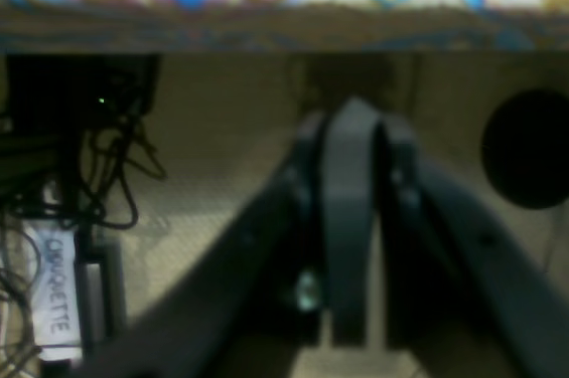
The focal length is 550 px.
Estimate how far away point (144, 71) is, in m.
0.863
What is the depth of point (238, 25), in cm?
19.4
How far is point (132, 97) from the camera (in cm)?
84.9
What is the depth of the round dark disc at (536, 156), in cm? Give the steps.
Physical size ≈ 22.2 cm
Opposite edges: (536, 89), (536, 208)
Apparent size = 208 - 89 = 119 px
Depth = focal length * physical size / apparent size = 550 * 22.2 / 119 = 102.6 cm
